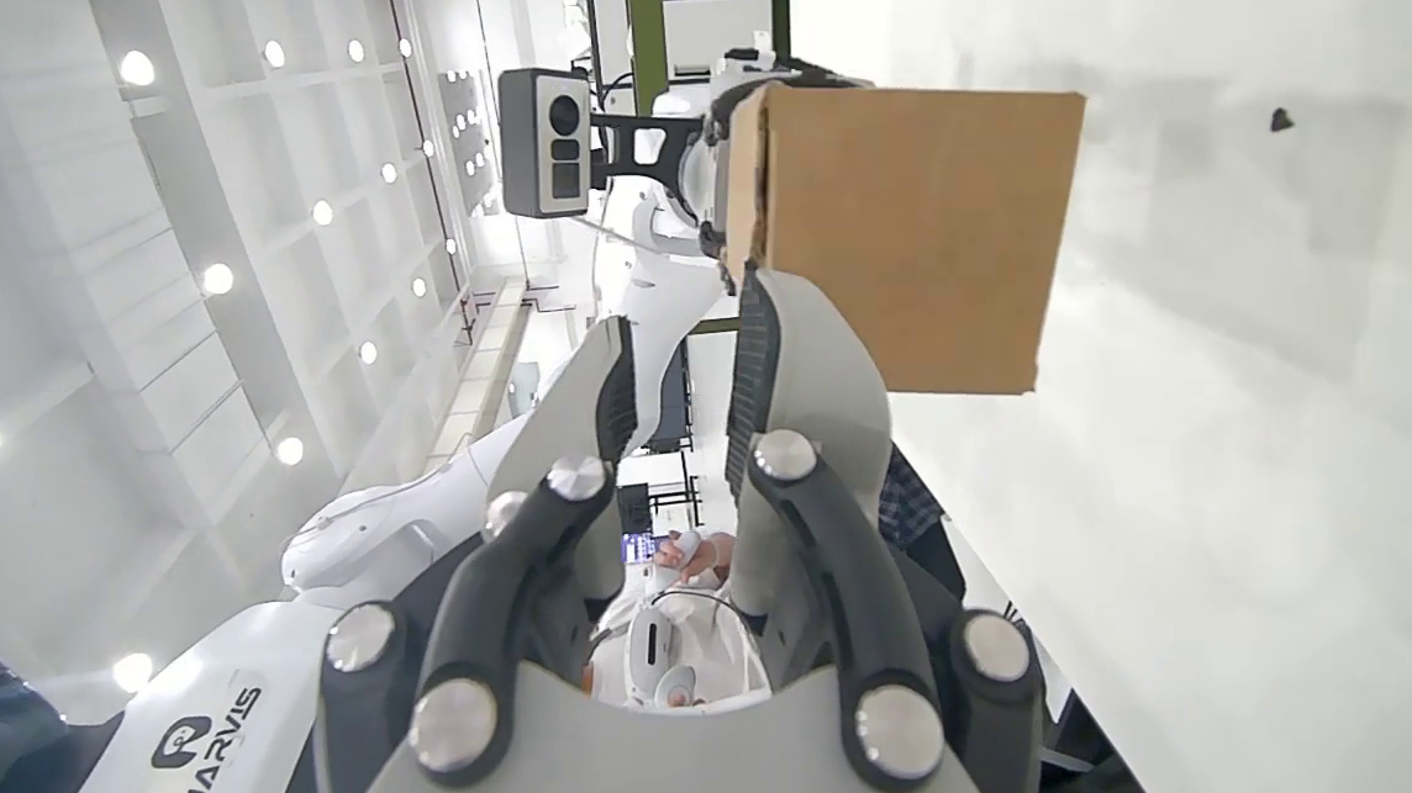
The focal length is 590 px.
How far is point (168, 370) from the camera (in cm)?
364.0
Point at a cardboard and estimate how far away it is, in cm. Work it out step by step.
Position in the image: (925, 207)
Edges: (897, 389), (907, 91)
Span in pixels = √((907 − 897)² + (389 − 91)²) = 298 px
Physical span ≈ 8.6 cm
Distance from the camera = focal length × physical span / span in pixels = 590 × 8.6 / 298 = 17.0 cm
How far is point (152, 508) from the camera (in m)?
3.526
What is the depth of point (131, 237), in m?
3.547
